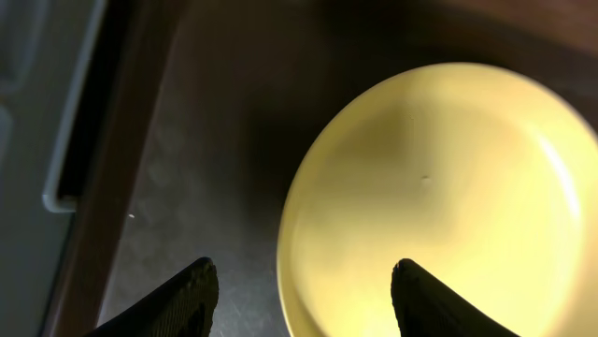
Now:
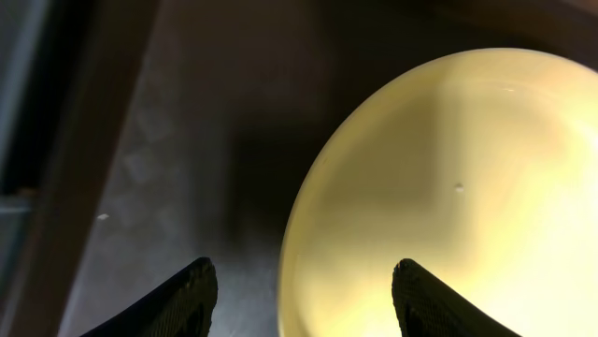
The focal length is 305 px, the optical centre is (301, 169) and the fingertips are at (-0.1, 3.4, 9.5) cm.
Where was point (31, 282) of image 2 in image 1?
[77, 273]
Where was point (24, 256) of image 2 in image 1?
[72, 251]
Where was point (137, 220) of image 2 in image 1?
[160, 217]
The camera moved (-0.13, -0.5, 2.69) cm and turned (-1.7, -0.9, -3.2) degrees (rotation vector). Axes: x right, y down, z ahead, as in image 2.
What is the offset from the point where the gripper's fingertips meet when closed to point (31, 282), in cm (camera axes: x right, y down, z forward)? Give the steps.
In image 1: (77, 273)
Lens distortion: small
With the camera's turn undone = (77, 273) rotated by (1.7, 0.9, 3.2) degrees = (81, 250)
Parallax in x = 81 - 31 = 50 px
Pixels from centre = 81 - 301 = -220 px
Depth = (focal length × move right - pixels from centre × move ahead) / parallax = (305 × (-0.13) - (-220) × 2.69) / 50 = (-39.65 - (-591.8)) / 50 = 552.15 / 50 = 11.0 cm
Right of the camera ≈ -9.9 cm
Down from the camera ≈ 4.1 cm
From the fingertips = (right, down, depth) - fingertips = (-9.9, 4.1, 11.0) - (-0.1, 3.4, 9.5) = (-9.8, 0.7, 1.5) cm
Would closing now pinch that exact spot? no
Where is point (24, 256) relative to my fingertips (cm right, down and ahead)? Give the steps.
In image 1: (72, 251)
Lens distortion: small
With the camera's turn undone = (72, 251) rotated by (1.7, 0.9, 3.2) degrees = (77, 228)
Parallax in x = 77 - 24 = 53 px
Pixels from centre = 77 - 301 = -224 px
Depth = (focal length × move right - pixels from centre × move ahead) / parallax = (305 × (-0.13) - (-224) × 2.69) / 53 = (-39.65 - (-602.56)) / 53 = 562.91 / 53 = 10.6 cm
Right of the camera ≈ -9.8 cm
Down from the camera ≈ 3.1 cm
From the fingertips = (right, down, depth) - fingertips = (-9.8, 3.1, 10.6) - (-0.1, 3.4, 9.5) = (-9.7, -0.3, 1.1) cm
Would closing now pinch that exact spot? no
